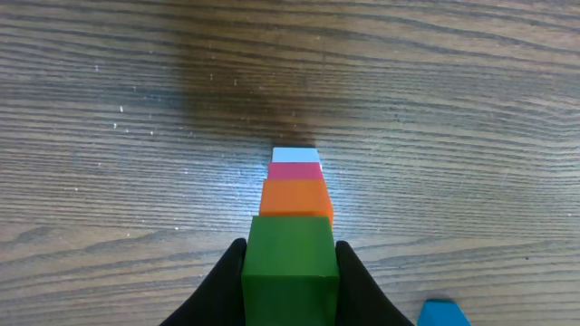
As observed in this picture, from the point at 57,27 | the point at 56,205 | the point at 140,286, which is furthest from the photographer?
the point at 140,286

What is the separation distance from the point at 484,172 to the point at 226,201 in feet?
0.534

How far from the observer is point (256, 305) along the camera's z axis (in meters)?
0.065

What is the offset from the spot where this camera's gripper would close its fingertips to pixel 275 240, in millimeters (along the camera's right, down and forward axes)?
(-4, -9, -14)

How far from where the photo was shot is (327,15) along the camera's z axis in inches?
5.87

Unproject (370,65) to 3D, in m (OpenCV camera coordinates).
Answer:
(0.044, -0.054, 0.159)

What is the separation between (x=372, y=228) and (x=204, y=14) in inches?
6.33

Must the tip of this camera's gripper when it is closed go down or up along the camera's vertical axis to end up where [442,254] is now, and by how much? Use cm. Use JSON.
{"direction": "down", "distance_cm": 3.2}

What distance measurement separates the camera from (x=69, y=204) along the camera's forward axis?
184 millimetres

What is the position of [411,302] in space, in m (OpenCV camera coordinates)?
(0.093, 0.103, 0.223)

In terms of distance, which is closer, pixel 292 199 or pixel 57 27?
pixel 292 199

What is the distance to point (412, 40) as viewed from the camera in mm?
154

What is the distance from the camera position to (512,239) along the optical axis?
0.204 meters

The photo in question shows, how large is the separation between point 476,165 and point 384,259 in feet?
0.281

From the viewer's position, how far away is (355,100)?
0.542 ft

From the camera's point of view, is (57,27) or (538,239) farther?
(538,239)

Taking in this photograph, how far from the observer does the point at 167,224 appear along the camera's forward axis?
0.629 ft

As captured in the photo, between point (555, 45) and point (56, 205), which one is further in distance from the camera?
point (56, 205)

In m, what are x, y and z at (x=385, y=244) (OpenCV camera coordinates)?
(0.066, 0.053, 0.202)

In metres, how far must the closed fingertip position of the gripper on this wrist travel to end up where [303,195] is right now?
0.023

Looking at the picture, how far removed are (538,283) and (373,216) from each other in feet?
0.473

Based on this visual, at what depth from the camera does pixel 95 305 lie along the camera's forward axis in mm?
217

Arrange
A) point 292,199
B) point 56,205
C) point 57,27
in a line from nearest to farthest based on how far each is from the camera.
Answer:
1. point 292,199
2. point 57,27
3. point 56,205

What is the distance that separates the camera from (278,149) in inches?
6.70

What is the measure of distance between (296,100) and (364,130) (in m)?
0.043

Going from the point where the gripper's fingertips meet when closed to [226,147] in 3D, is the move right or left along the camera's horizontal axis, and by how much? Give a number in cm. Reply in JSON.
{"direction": "left", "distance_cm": 3.7}
